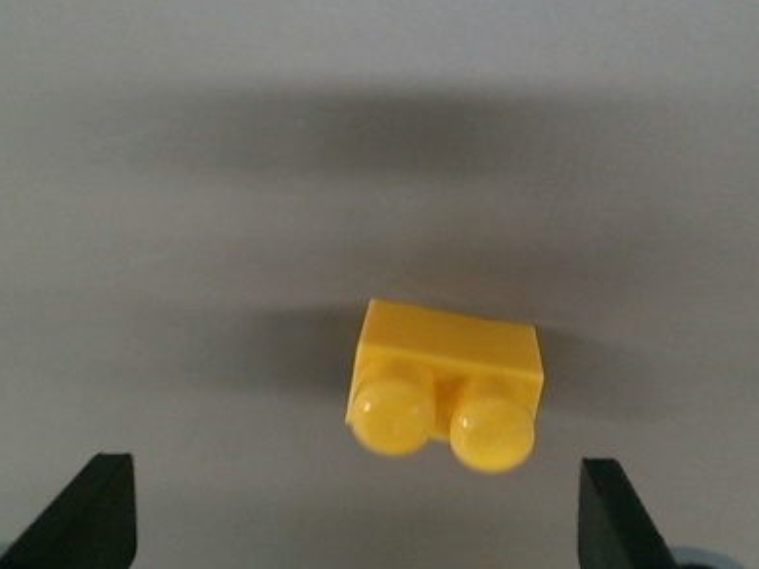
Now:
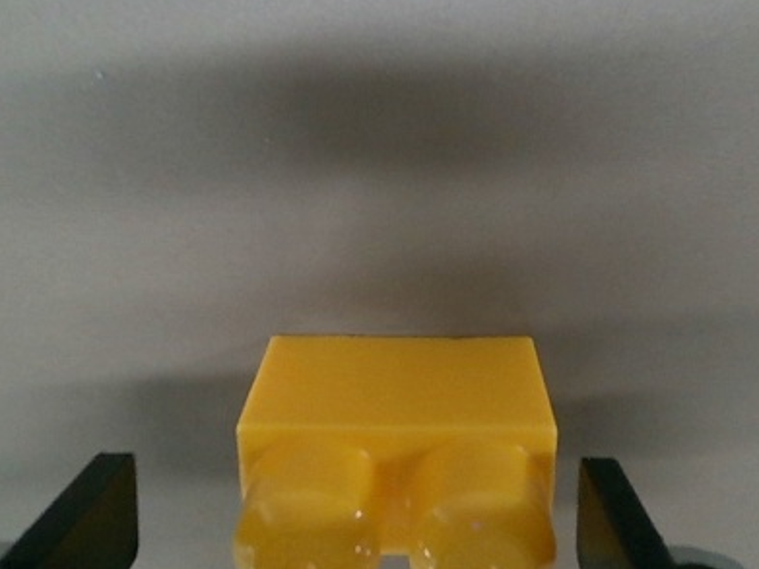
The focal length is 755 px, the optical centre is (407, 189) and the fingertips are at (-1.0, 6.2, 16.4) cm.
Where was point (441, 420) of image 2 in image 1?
[476, 362]
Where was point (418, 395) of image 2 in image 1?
[463, 346]
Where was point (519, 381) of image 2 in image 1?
[523, 348]
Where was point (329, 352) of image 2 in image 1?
[408, 313]
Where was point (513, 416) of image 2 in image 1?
[518, 366]
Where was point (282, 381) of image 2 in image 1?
[381, 326]
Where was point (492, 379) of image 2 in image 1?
[507, 344]
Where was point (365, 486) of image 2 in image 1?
[428, 390]
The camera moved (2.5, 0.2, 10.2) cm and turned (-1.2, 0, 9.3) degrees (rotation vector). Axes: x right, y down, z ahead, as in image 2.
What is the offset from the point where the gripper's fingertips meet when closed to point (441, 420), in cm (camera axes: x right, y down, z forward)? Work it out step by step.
Match in image 1: (476, 362)
Lens distortion: small
Corrected for the turn = (476, 362) rotated by (1.2, 0, -9.3) degrees = (501, 332)
Disparity in y = 332 − 420 = -88 px
Pixels from centre = 332 − 189 = 143 px
Depth = (focal length × move down − pixels from centre × move ahead) / disparity = (755 × 0.2 − 143 × 10.2) / (-88) = (151 − 1458.6) / (-88) = -1307.6 / (-88) = 14.9 cm
Right of the camera = (x − centre x) × depth / focal length = (441 − 407) × 14.9 / 755 = 0.7 cm
Down from the camera = (y − centre y) × depth / focal length = (420 − 189) × 14.9 / 755 = 4.6 cm
From the fingertips = (right, down, depth) − fingertips = (0.7, 4.6, 14.9) − (-1.0, 6.2, 16.4) = (1.7, -1.6, -1.5) cm
Would closing now pinch that exact spot? maybe
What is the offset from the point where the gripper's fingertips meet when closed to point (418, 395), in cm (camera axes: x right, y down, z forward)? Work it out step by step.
Match in image 1: (463, 346)
Lens distortion: small
Corrected for the turn = (463, 346) rotated by (1.2, 0, -9.3) degrees = (486, 319)
Disparity in y = 319 − 395 = -76 px
Pixels from centre = 319 − 189 = 130 px
Depth = (focal length × move down − pixels from centre × move ahead) / disparity = (755 × 0.2 − 130 × 10.2) / (-76) = (151 − 1326) / (-76) = -1175 / (-76) = 15.5 cm
Right of the camera = (x − centre x) × depth / focal length = (418 − 407) × 15.5 / 755 = 0.2 cm
Down from the camera = (y − centre y) × depth / focal length = (395 − 189) × 15.5 / 755 = 4.2 cm
From the fingertips = (right, down, depth) − fingertips = (0.2, 4.2, 15.5) − (-1.0, 6.2, 16.4) = (1.2, -2.0, -0.9) cm
Would closing now pinch that exact spot? no
